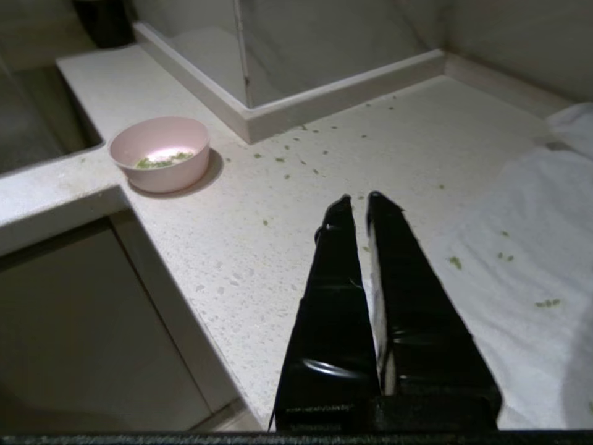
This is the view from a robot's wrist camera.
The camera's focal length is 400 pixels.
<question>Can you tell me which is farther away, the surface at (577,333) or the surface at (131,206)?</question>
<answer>Of the pair the surface at (577,333) and the surface at (131,206), the one farther out is the surface at (131,206).</answer>
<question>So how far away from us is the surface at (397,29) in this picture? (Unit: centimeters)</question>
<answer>The surface at (397,29) is at a depth of 63.2 cm.</answer>
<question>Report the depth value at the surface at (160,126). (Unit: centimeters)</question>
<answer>From where the picture was taken, the surface at (160,126) is about 56.3 cm away.</answer>
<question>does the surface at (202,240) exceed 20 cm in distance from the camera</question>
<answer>Yes</answer>
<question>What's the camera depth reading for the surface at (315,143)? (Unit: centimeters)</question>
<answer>The surface at (315,143) appears at a camera distance of 57.1 cm.</answer>
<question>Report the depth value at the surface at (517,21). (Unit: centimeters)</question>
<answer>Measured from the camera, the surface at (517,21) is 59.1 cm away.</answer>
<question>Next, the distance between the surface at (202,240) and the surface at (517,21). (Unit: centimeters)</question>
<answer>The surface at (202,240) and the surface at (517,21) sit about 57.4 cm from each other.</answer>
